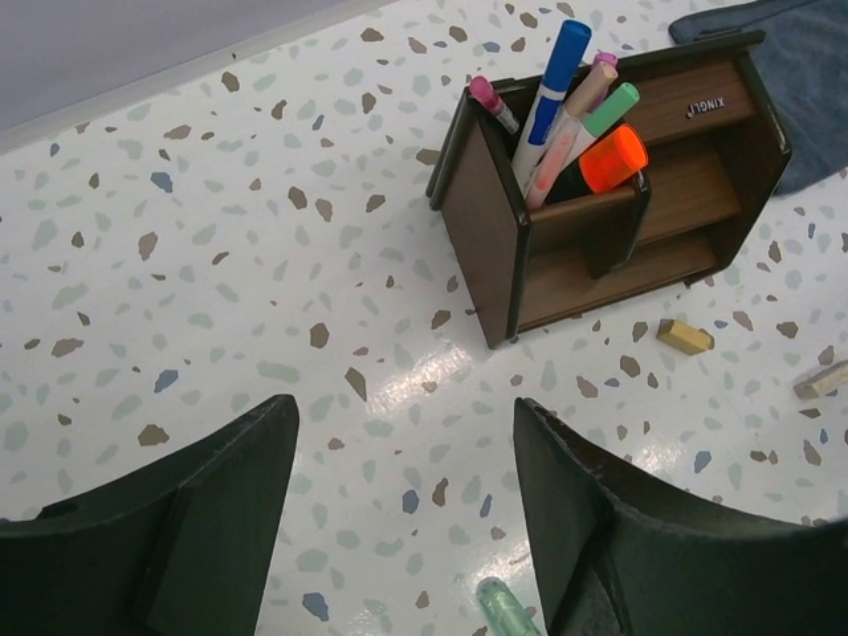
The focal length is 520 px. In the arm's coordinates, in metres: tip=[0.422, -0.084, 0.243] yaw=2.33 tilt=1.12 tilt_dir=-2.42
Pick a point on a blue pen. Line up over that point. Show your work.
Blue pen: pixel (573, 40)
Where the gripper would land: (389, 445)
Offset right in the picture ≈ 0.082 m
Offset up in the picture ≈ 0.187 m
Picture right, in the arm's axes = (cos(yaw), sin(yaw)) = (cos(2.33), sin(2.33)) = (-0.688, 0.725)
Picture up, in the arm's axes = (-sin(yaw), cos(yaw)) = (-0.725, -0.688)
Move = offset right * picture right + offset up * picture up = 0.082 * (-0.688, 0.725) + 0.187 * (-0.725, -0.688) = (-0.192, -0.069) m
Goal = tip + move = (0.422, -0.084) + (-0.192, -0.069) = (0.230, -0.153) m
Distance to move = sqrt((-0.192)^2 + (-0.069)^2) = 0.204 m
Lined up before the move (within 0.02 m)? 0.204 >= 0.02, so no
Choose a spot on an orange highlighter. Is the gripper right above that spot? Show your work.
Orange highlighter: pixel (616, 158)
Where the gripper would land: (389, 445)
Offset right in the picture ≈ 0.116 m
Offset up in the picture ≈ 0.146 m
Picture right, in the arm's axes = (cos(yaw), sin(yaw)) = (cos(2.33), sin(2.33)) = (-0.688, 0.725)
Picture up, in the arm's axes = (-sin(yaw), cos(yaw)) = (-0.725, -0.688)
Move = offset right * picture right + offset up * picture up = 0.116 * (-0.688, 0.725) + 0.146 * (-0.725, -0.688) = (-0.186, -0.016) m
Goal = tip + move = (0.422, -0.084) + (-0.186, -0.016) = (0.236, -0.100) m
Distance to move = sqrt((-0.186)^2 + (-0.016)^2) = 0.187 m
Lined up (within 0.02 m)? 0.187 >= 0.02, so no
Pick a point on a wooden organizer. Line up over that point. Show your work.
Wooden organizer: pixel (558, 261)
Where the gripper would land: (389, 445)
Offset right in the picture ≈ 0.115 m
Offset up in the picture ≈ 0.125 m
Picture right, in the arm's axes = (cos(yaw), sin(yaw)) = (cos(2.33), sin(2.33)) = (-0.688, 0.725)
Picture up, in the arm's axes = (-sin(yaw), cos(yaw)) = (-0.725, -0.688)
Move = offset right * picture right + offset up * picture up = 0.115 * (-0.688, 0.725) + 0.125 * (-0.725, -0.688) = (-0.170, -0.003) m
Goal = tip + move = (0.422, -0.084) + (-0.170, -0.003) = (0.252, -0.087) m
Distance to move = sqrt((-0.170)^2 + (-0.003)^2) = 0.170 m
Lined up before the move (within 0.02 m)? 0.170 >= 0.02, so no
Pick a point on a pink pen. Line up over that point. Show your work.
Pink pen: pixel (481, 89)
Where the gripper would land: (389, 445)
Offset right in the picture ≈ 0.037 m
Offset up in the picture ≈ 0.161 m
Picture right, in the arm's axes = (cos(yaw), sin(yaw)) = (cos(2.33), sin(2.33)) = (-0.688, 0.725)
Picture up, in the arm's axes = (-sin(yaw), cos(yaw)) = (-0.725, -0.688)
Move = offset right * picture right + offset up * picture up = 0.037 * (-0.688, 0.725) + 0.161 * (-0.725, -0.688) = (-0.142, -0.084) m
Goal = tip + move = (0.422, -0.084) + (-0.142, -0.084) = (0.280, -0.168) m
Distance to move = sqrt((-0.142)^2 + (-0.084)^2) = 0.165 m
Lined up before the move (within 0.02 m)? 0.165 >= 0.02, so no
